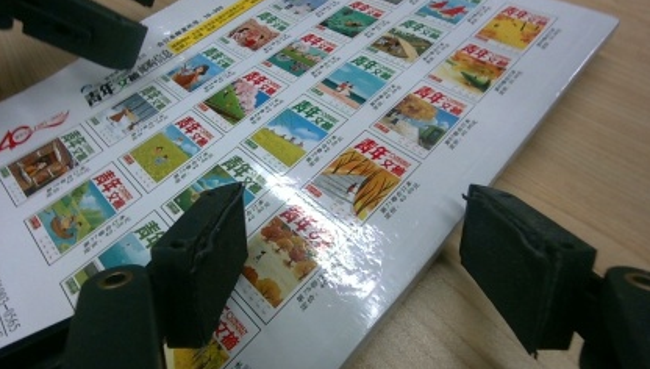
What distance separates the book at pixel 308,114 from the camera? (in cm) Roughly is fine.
14 cm
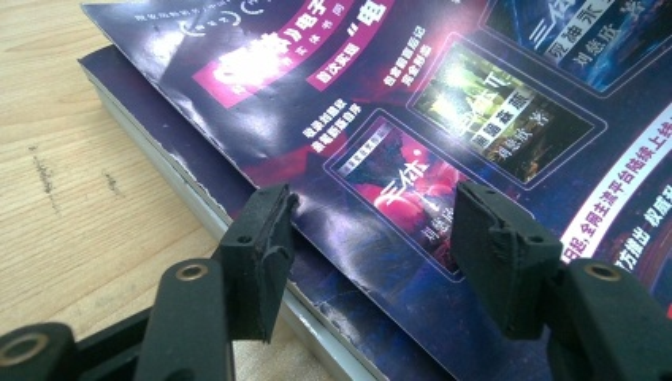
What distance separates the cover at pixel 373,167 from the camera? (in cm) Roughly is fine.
13 cm
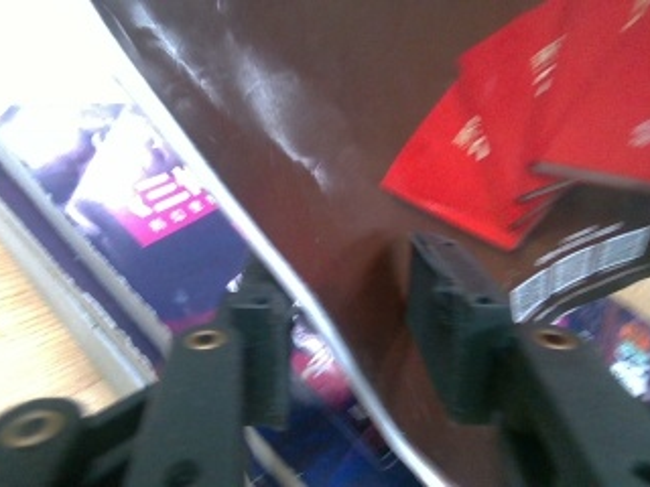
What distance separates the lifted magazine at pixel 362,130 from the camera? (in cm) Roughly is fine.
11 cm
